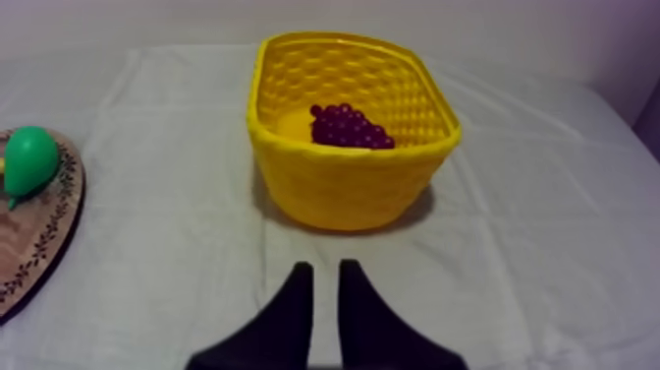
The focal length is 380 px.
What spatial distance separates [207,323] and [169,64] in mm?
423

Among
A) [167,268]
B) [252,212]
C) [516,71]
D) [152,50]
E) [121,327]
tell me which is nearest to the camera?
[121,327]

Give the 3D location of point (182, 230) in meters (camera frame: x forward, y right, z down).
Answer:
(0.322, -0.142, 0.040)

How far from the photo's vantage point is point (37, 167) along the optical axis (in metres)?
0.299

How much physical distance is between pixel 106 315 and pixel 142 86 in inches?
13.75

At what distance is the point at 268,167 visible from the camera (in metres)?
0.292

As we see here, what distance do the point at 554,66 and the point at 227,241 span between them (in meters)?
0.690

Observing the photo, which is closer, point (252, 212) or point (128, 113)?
point (252, 212)

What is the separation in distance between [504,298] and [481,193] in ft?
0.425

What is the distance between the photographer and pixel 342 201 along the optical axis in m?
0.295

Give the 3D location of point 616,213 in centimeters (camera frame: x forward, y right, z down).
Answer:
(39.7, 35.4, 3.4)

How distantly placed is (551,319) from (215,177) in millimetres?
349

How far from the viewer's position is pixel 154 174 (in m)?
0.364

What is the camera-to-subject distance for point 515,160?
44.5 cm

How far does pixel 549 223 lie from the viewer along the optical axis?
1.228 feet

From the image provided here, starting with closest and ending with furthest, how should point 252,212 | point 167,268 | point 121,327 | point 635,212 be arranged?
point 121,327
point 167,268
point 252,212
point 635,212

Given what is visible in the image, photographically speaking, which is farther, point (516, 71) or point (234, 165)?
point (516, 71)

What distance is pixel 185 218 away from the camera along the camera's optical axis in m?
0.330

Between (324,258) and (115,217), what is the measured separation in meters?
0.204

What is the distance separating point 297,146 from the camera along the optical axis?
0.833 ft

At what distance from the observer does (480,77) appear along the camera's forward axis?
1.955ft

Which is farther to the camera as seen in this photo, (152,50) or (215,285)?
(152,50)

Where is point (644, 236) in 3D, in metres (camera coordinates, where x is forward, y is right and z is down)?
(0.372, 0.389, 0.064)
